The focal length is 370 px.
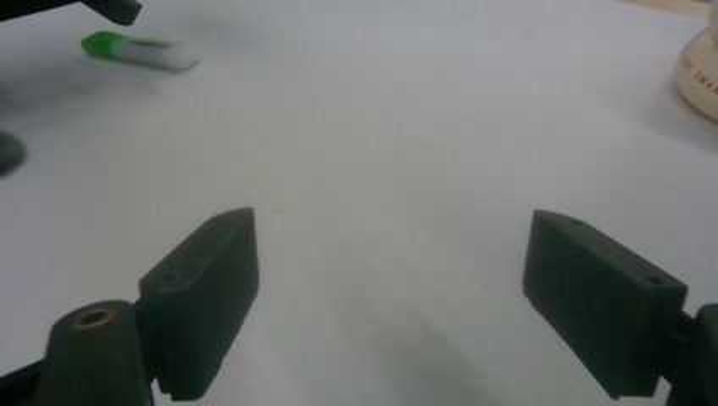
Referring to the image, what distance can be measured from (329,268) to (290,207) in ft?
0.144

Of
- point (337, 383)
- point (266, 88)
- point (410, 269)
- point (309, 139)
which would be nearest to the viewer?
point (337, 383)

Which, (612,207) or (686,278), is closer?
(686,278)

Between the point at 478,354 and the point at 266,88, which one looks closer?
the point at 478,354

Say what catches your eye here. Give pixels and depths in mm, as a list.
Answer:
- highlighter [141,48]: 304 mm

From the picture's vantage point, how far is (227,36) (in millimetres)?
338

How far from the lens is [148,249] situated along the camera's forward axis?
180mm

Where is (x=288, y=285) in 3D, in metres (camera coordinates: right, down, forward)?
(-0.031, 0.036, 0.162)

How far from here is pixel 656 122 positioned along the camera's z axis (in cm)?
21.5

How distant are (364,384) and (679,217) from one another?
0.163 metres

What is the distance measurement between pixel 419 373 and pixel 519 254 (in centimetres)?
7.0

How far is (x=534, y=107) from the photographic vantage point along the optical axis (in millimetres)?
234

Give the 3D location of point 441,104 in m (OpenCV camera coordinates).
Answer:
(0.055, -0.065, 0.243)

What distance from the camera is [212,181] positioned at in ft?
0.688

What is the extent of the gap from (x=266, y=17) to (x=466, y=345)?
1.151 feet

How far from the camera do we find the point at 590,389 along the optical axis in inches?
4.94

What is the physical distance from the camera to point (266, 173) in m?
0.211

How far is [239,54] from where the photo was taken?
313 mm
